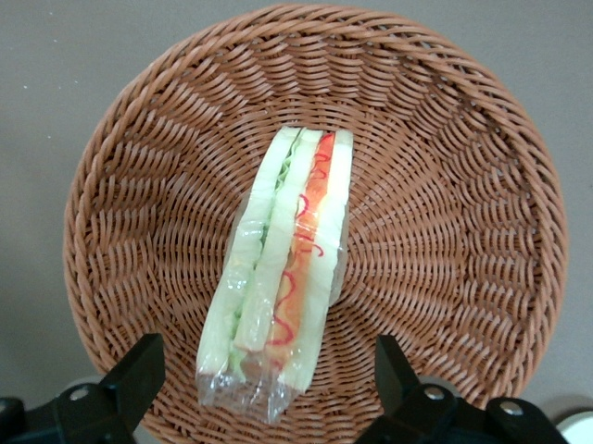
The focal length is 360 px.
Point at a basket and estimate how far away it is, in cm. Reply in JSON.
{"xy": [462, 232], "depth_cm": 24.6}
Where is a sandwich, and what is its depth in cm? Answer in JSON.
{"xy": [286, 260], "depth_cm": 15.9}
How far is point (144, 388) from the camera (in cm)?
13.0
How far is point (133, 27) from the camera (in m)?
0.246
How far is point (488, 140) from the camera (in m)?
0.204
